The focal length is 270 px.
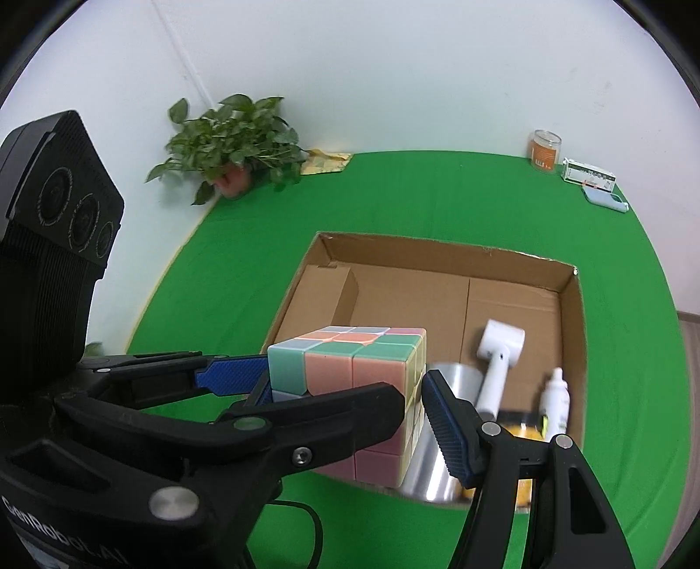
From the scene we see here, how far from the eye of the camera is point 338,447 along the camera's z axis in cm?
6.5
